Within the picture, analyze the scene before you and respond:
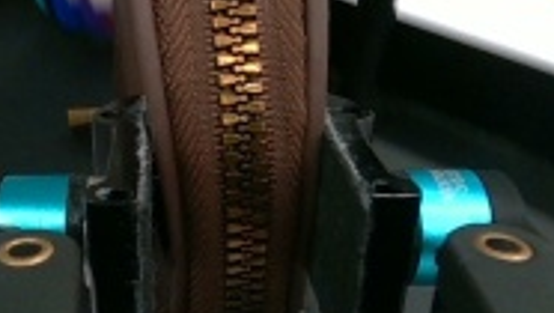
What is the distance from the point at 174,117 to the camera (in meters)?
0.096

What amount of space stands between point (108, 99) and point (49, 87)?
23mm

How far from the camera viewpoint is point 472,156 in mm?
204

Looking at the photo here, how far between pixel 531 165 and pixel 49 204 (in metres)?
0.155

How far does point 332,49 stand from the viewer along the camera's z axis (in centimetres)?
21.9

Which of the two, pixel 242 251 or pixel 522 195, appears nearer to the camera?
pixel 242 251

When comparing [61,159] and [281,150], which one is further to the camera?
[61,159]

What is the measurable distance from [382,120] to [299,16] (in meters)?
0.117

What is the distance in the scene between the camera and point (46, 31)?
0.798 feet

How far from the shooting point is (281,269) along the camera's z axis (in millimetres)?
104

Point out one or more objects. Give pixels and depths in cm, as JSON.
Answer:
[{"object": "pouch", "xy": [218, 111], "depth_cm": 9.6}]

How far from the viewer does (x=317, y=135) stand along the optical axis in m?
0.102

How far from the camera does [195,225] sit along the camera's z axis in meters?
0.098

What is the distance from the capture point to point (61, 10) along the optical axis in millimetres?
220

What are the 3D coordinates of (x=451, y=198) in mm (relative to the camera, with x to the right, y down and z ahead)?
(22, 6, 89)

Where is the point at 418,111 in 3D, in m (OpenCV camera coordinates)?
(0.043, -0.014, 0.214)

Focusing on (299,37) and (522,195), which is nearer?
(299,37)

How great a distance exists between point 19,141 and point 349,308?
14.4cm
